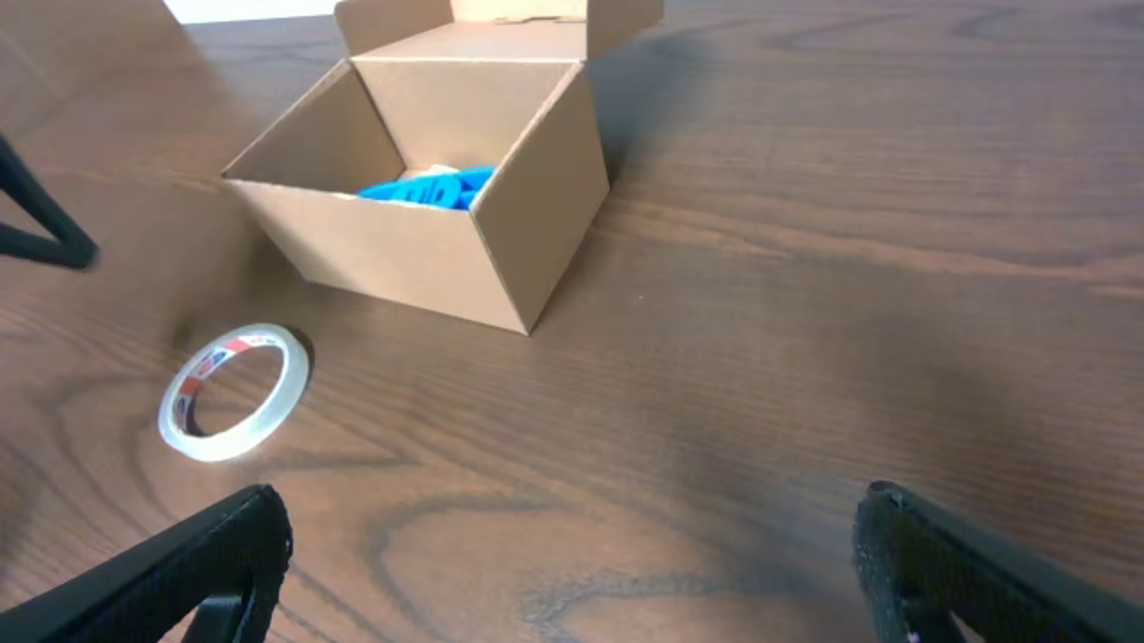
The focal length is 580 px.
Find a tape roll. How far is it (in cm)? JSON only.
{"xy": [217, 447], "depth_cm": 34.3}
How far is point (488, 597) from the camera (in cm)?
26.0
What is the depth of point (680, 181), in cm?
40.5
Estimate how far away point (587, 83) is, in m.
0.35
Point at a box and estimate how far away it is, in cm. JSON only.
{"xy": [458, 90], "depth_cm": 39.8}
